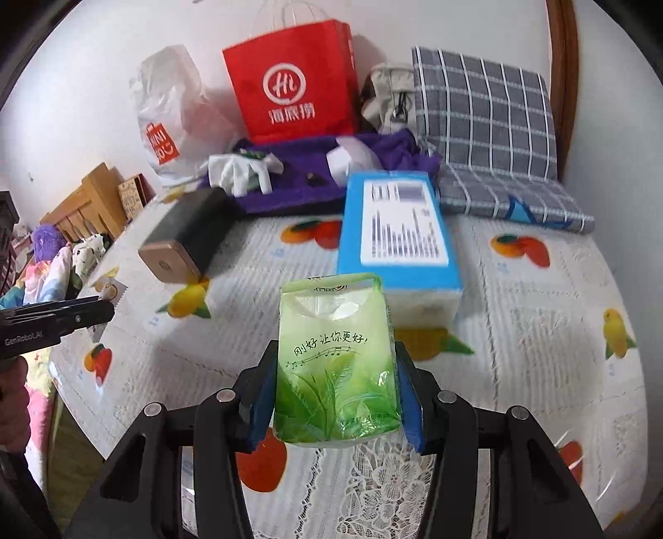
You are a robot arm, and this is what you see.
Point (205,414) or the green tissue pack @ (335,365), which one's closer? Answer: Point (205,414)
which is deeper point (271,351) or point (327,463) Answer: Point (327,463)
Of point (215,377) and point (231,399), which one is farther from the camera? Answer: Point (215,377)
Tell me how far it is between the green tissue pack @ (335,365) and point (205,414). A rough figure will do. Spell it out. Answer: Five centimetres
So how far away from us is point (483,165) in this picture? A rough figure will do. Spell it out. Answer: Thirty-four centimetres
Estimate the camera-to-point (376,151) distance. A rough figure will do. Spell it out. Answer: Forty centimetres
